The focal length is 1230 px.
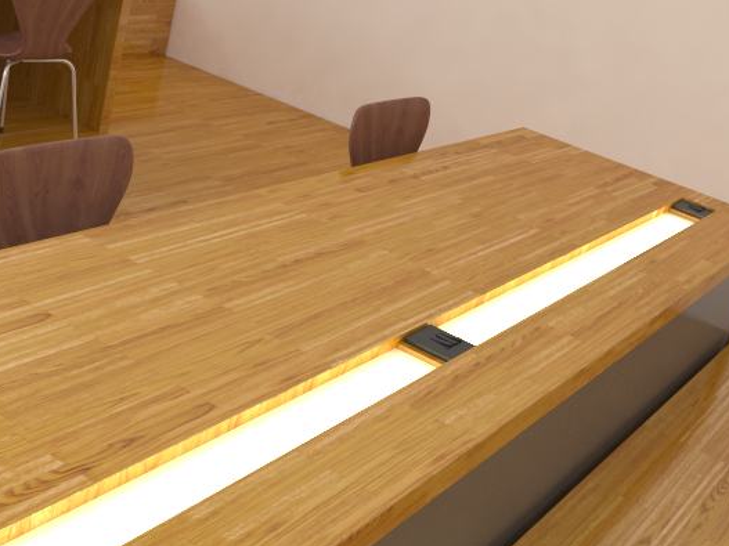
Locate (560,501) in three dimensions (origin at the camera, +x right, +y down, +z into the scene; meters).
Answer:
(0.35, 0.41, 2.21)

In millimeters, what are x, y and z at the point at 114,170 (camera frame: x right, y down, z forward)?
(-456, -186, 2214)

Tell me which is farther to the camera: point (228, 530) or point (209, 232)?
point (209, 232)

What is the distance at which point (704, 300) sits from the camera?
2.75m

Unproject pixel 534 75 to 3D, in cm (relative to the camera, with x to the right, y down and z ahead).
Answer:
(69, -80, 497)

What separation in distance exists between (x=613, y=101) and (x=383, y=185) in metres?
2.42

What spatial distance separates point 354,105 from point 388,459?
13.1ft

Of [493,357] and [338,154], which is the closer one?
[493,357]

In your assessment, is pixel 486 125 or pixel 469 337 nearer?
pixel 469 337

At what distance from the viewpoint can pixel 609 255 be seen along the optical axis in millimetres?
2657

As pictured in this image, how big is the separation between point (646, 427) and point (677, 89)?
2410 millimetres

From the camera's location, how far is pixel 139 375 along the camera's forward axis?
159 centimetres

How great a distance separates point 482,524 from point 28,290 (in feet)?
2.50

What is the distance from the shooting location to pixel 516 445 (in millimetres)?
1874

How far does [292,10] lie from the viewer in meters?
5.49

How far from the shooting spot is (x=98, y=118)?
14.7 feet

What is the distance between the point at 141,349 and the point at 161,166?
2733mm

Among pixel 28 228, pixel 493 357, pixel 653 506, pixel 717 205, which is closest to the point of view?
pixel 493 357

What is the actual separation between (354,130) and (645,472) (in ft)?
3.34

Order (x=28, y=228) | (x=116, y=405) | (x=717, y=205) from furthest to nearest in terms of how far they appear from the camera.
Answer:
(x=717, y=205) → (x=28, y=228) → (x=116, y=405)

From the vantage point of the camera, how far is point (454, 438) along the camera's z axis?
64.8 inches

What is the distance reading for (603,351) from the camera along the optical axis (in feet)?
6.79

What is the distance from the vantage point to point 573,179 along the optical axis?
10.2 ft
